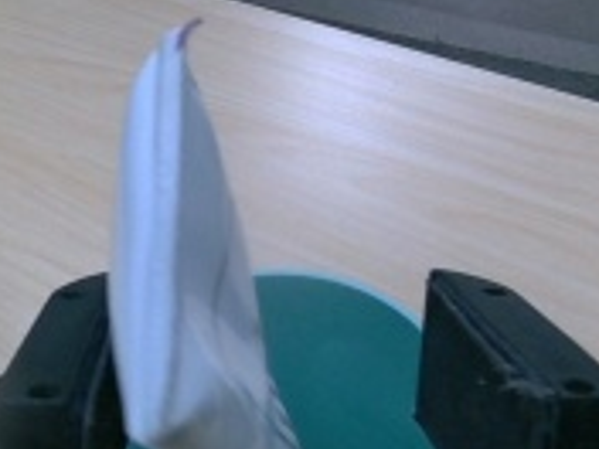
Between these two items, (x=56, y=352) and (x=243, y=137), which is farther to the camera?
(x=243, y=137)

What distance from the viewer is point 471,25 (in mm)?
1683

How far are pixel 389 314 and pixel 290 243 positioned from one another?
0.162m

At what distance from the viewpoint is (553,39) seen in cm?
161.8

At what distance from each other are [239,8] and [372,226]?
0.221m

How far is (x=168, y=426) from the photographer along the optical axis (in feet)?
0.225

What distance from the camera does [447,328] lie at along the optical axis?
95 mm

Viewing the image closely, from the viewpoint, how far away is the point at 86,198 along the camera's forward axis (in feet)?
1.222

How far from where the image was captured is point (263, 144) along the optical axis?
0.395 metres

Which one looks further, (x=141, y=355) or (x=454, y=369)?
(x=454, y=369)

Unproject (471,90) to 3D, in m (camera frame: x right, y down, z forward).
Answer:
(0.090, -0.071, 0.416)

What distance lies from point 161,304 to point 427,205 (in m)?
0.289

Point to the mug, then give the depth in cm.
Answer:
(376, 420), 20.8 cm

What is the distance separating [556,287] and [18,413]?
0.278 metres

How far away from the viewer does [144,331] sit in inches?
2.84

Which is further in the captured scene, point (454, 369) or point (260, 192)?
point (260, 192)

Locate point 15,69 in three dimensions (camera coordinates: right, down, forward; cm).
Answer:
(-18.4, -10.0, 46.8)

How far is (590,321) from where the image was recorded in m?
0.300

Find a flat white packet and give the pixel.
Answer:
[195, 372]
